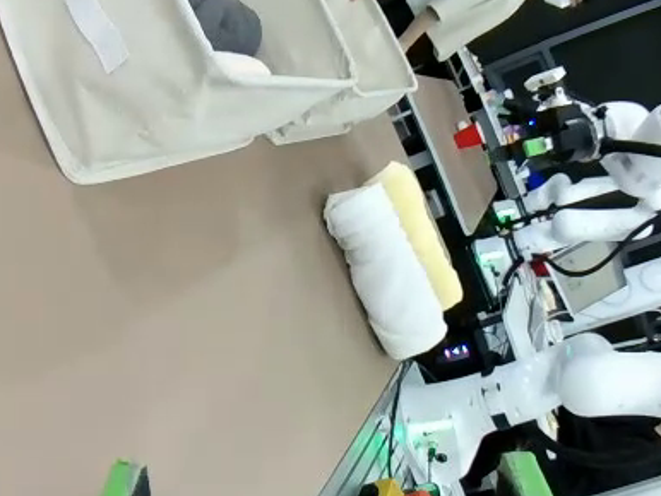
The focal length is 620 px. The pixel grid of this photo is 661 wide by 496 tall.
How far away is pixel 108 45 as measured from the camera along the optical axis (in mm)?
352

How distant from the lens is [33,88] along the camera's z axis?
1.242 ft

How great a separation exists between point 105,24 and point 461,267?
1783 mm

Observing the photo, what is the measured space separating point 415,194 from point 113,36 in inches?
22.89

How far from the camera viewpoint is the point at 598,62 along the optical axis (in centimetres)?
396.4

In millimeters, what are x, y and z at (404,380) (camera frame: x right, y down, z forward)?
(139, 245, 1128)

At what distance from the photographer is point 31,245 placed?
0.34m

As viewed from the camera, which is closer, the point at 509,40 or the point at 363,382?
the point at 363,382

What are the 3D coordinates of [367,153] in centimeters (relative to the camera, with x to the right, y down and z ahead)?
(5.9, -15.2, 98.3)

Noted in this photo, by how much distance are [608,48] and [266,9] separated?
4042 millimetres

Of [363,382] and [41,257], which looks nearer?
[41,257]

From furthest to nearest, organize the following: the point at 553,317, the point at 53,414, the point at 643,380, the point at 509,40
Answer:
the point at 509,40 > the point at 553,317 > the point at 643,380 > the point at 53,414

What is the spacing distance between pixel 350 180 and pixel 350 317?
0.24m

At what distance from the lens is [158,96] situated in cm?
35.9

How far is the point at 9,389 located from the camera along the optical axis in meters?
0.29

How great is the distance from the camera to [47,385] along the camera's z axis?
31.4 centimetres

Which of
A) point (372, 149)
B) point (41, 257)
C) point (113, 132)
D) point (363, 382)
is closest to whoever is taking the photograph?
point (41, 257)

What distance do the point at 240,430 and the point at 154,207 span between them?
182 mm

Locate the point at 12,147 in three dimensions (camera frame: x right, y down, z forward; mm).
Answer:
(-198, -66, 353)

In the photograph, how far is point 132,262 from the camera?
418 millimetres

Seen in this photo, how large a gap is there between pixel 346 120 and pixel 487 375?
20.81 inches

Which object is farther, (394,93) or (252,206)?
(394,93)

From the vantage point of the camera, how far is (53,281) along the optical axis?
0.35 m
